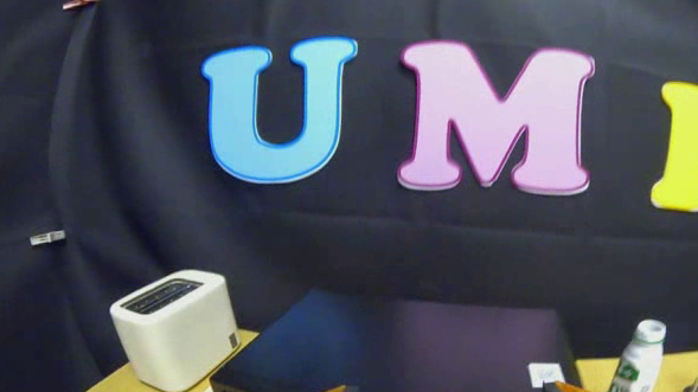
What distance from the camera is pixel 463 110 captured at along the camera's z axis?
0.710m

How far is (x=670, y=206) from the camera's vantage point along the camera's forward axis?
63.4 cm

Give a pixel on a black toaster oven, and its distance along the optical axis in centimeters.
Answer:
[408, 372], 28.3 centimeters

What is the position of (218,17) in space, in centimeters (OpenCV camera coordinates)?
(-33.8, -48.2, 79.7)

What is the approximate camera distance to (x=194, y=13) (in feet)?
2.653

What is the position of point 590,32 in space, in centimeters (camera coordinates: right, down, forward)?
(47.1, -41.8, 63.4)

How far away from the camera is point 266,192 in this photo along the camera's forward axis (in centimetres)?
81.0

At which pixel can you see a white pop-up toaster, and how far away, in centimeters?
(175, 328), 50.6 centimeters

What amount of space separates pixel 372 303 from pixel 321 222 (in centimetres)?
38.5

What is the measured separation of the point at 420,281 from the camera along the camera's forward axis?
76.7cm

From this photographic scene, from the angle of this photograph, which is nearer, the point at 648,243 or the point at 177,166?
the point at 648,243

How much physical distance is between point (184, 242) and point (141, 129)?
1.061 ft

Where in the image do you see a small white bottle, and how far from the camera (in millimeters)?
(639,365), 338 millimeters

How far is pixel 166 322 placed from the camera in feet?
1.620

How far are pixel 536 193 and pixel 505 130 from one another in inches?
6.15

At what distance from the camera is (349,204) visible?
0.777 metres

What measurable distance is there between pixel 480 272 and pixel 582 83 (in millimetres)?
501

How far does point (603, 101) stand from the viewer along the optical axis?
0.647 metres

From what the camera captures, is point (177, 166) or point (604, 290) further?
point (177, 166)
